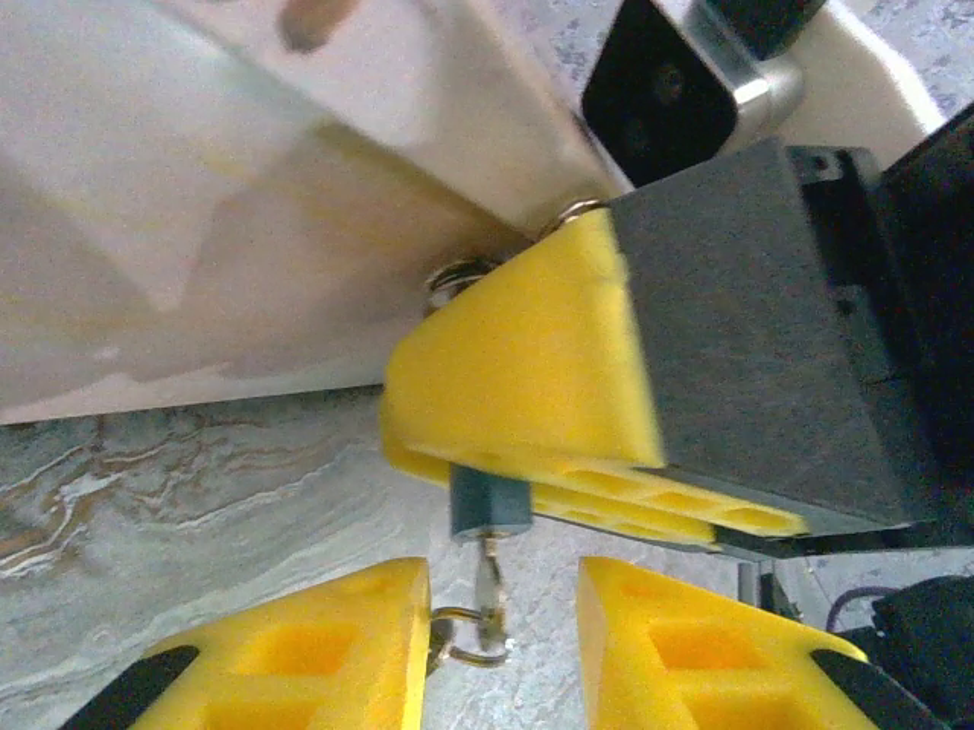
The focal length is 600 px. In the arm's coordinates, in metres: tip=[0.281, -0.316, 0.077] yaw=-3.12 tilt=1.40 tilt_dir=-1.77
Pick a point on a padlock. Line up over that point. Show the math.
Padlock: pixel (490, 502)
Where the gripper would land: (502, 590)
Offset right in the image: about -0.014 m
Offset up in the image: about 0.003 m
Image right, in the arm's axes = (cos(yaw), sin(yaw)) = (cos(-3.12), sin(-3.12)) = (-1.000, -0.022)
Image up, in the arm's axes = (-sin(yaw), cos(yaw)) = (0.022, -1.000)
Move = offset right * image right + offset up * image up = -0.014 * (-1.000, -0.022) + 0.003 * (0.022, -1.000) = (0.014, -0.003) m
Goal = tip + move = (0.281, -0.316) + (0.014, -0.003) = (0.295, -0.319) m
Length of the move = sqrt(0.014^2 + (-0.003)^2) = 0.014 m
Lined up already (within 0.02 m)? 0.014 < 0.02, so yes
